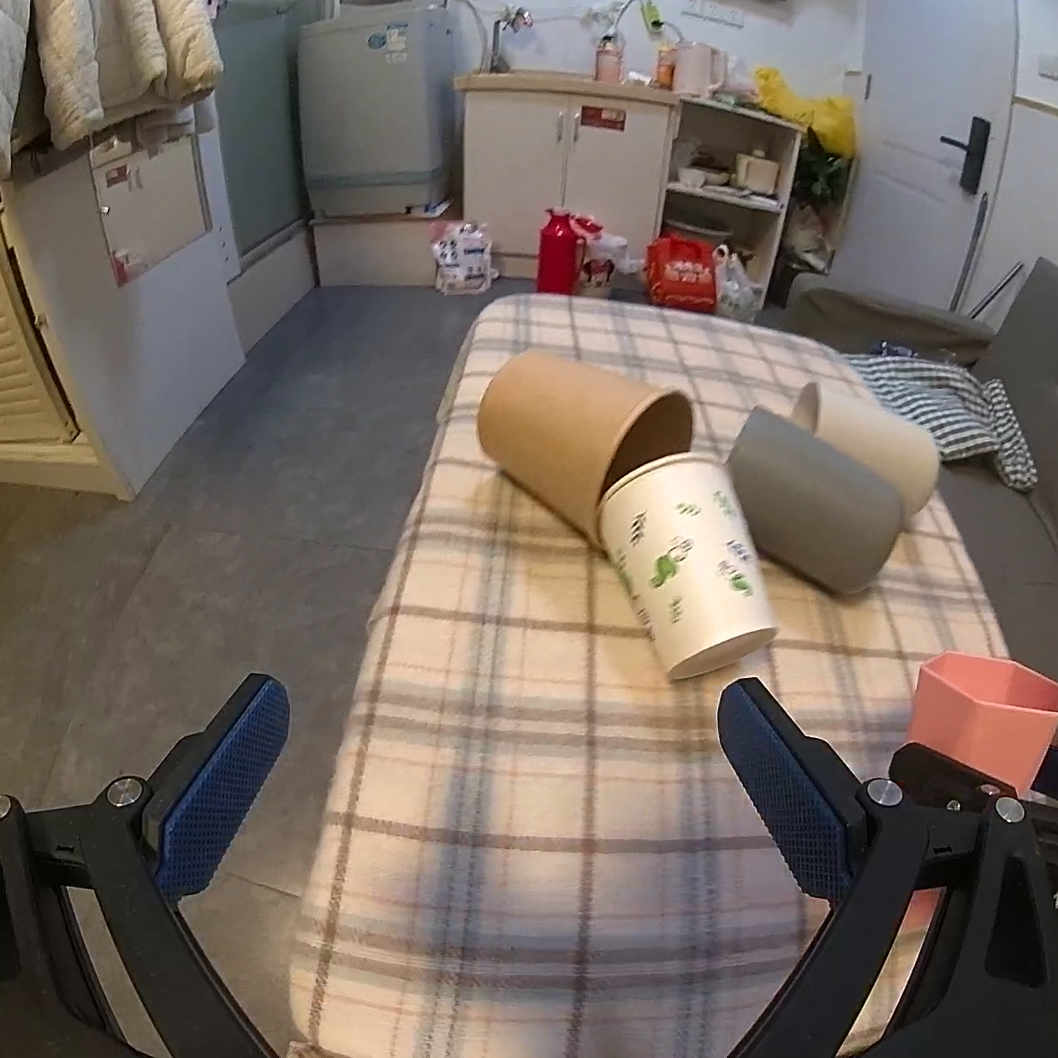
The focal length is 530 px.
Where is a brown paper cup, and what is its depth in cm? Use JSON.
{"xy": [573, 433], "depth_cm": 23.3}
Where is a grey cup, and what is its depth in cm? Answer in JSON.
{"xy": [822, 510], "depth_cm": 22.9}
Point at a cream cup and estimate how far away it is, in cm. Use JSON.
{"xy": [873, 442], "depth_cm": 26.1}
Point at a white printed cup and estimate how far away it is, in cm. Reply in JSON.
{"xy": [685, 570], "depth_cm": 20.0}
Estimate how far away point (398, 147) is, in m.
1.40
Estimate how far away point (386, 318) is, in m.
1.58
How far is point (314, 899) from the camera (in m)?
0.15
